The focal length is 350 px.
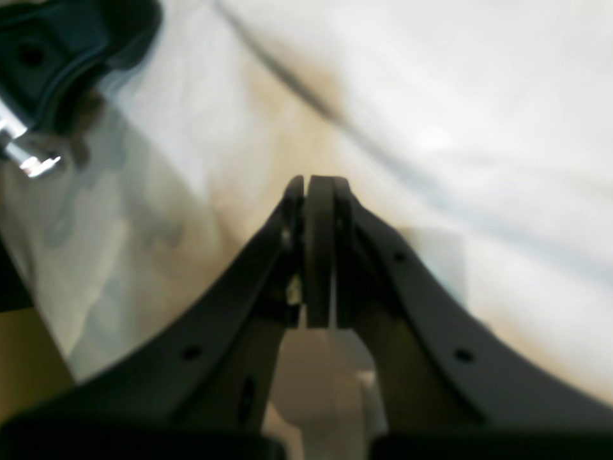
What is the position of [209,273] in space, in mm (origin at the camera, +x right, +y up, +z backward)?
(-45, -20, -166)

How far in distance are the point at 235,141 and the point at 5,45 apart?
10.6 cm

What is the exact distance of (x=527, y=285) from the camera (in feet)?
0.32

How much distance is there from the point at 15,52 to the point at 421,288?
0.644 ft

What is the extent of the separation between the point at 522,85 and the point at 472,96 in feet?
0.04

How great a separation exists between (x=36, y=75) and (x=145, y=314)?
125 millimetres

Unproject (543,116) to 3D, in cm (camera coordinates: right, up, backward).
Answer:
(6.8, 3.2, -9.6)

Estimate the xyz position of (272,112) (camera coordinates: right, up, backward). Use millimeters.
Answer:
(-14, 49, -146)

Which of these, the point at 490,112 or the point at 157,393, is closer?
the point at 157,393

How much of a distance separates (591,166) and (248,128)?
0.12 meters

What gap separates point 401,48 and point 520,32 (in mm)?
36

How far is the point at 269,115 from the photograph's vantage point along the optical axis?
14.7cm

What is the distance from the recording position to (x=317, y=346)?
0.14 m

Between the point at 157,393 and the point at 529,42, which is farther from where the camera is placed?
the point at 529,42

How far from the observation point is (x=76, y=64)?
0.17 meters

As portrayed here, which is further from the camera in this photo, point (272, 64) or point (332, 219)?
point (272, 64)

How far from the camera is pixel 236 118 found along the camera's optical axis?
0.514 feet

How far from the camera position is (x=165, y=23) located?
0.18 meters

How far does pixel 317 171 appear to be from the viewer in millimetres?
135

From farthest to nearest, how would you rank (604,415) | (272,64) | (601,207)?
(272,64), (601,207), (604,415)

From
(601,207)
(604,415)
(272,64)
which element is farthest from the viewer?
(272,64)

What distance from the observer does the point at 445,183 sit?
10.9 centimetres

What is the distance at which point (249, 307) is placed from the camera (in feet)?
0.23
